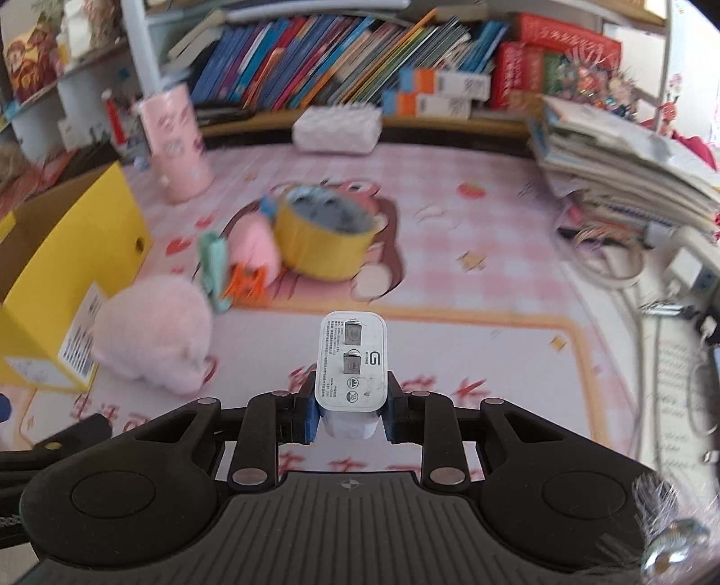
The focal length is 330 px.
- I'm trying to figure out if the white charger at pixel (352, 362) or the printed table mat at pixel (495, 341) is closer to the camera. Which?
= white charger
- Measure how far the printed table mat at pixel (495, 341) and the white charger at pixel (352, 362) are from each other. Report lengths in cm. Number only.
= 15.7
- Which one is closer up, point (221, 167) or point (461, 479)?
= point (461, 479)
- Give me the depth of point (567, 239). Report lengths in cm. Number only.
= 29.9
